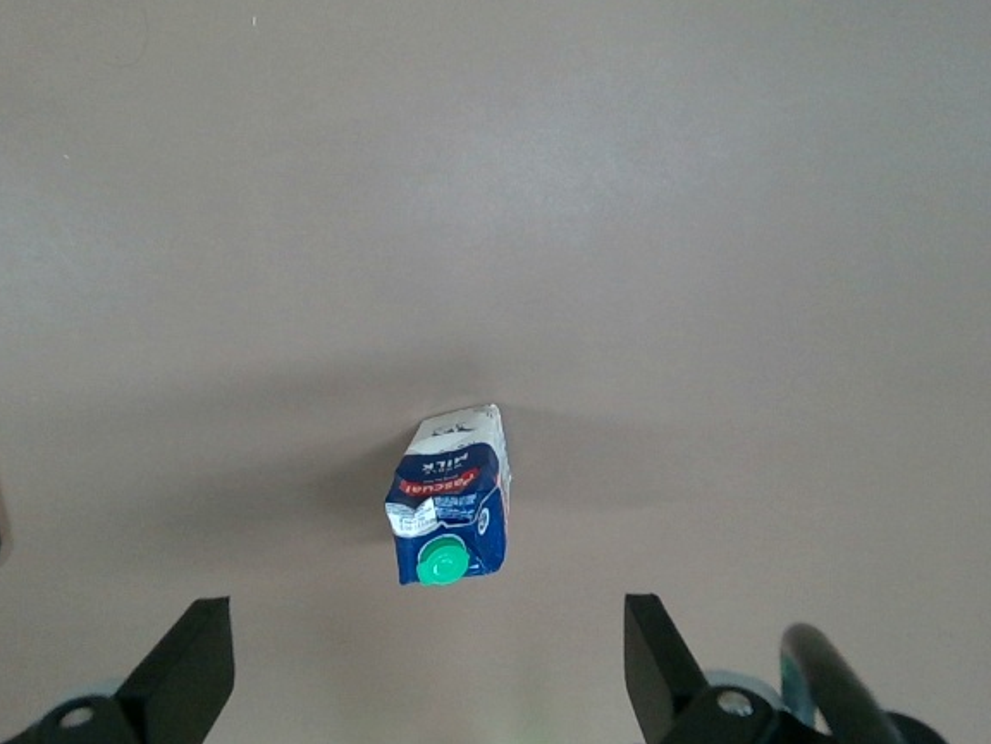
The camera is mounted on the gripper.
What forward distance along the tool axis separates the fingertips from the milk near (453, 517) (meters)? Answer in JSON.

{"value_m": 0.260}

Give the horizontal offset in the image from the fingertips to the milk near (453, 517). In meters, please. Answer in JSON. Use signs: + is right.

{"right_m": 0.001}

